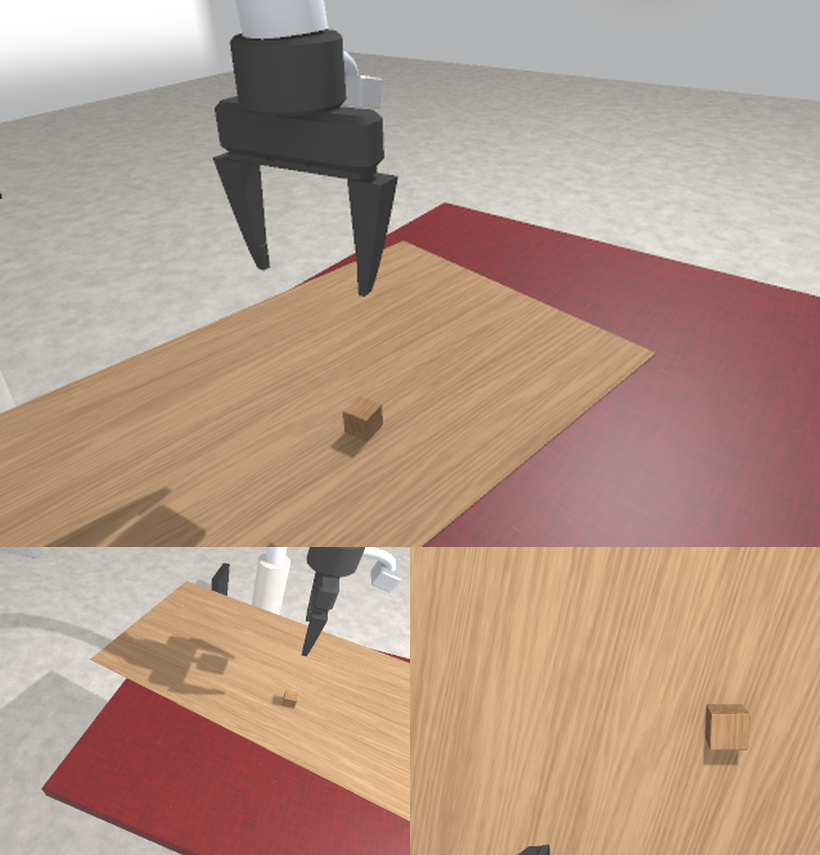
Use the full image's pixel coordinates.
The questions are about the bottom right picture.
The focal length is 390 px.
Which is closer to the camera if you compare the spot at pixel (581, 574) and the spot at pixel (460, 820)?
A. the spot at pixel (581, 574)
B. the spot at pixel (460, 820)
A
For this image, is the cube located at (726, 727) less than 100 millimetres away from the camera?
A. Yes
B. No
B
If you stretched a string from the spot at pixel (566, 637) straight to the cube located at (726, 727), how long would it be?
A. 12 millimetres
B. 54 millimetres
C. 26 millimetres
D. 112 millimetres
D
Would you say the spot at pixel (566, 637) or the spot at pixel (555, 854) is farther from the camera?
A. the spot at pixel (566, 637)
B. the spot at pixel (555, 854)
B
What's the distance from my viewpoint to the spot at pixel (499, 581)?
A. 110 millimetres
B. 74 millimetres
C. 163 millimetres
D. 241 millimetres
D
How far into the scene is the spot at pixel (769, 731), counting from the camera?
A. 488 millimetres
B. 249 millimetres
B
Less than 500 millimetres between the lens and the spot at pixel (807, 652)?
A. Yes
B. No
A
Taking depth into account, what's the distance between the spot at pixel (769, 731) and the spot at pixel (499, 581)?
A. 192 millimetres
B. 101 millimetres
C. 366 millimetres
A
